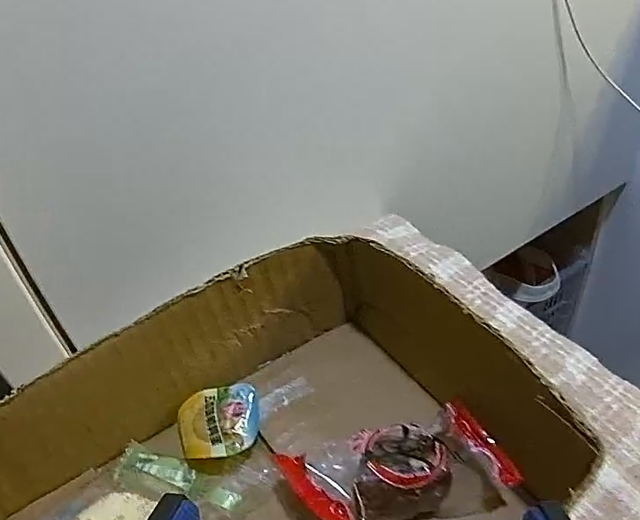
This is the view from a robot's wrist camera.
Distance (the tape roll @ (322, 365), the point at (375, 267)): No tape roll visible
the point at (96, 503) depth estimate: 7.5 inches
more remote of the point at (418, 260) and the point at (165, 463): The point at (418, 260)
